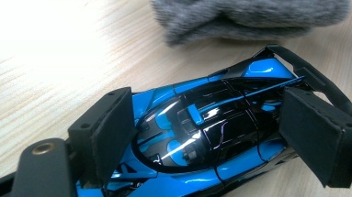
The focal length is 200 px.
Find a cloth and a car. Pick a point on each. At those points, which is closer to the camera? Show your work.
Cloth: pixel (250, 8), depth: about 14.5 cm
Car: pixel (199, 133), depth: about 9.7 cm
Depths: 9.7 < 14.5
Answer: car
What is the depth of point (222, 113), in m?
0.102
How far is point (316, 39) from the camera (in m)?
0.215
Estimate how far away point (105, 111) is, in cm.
6.9
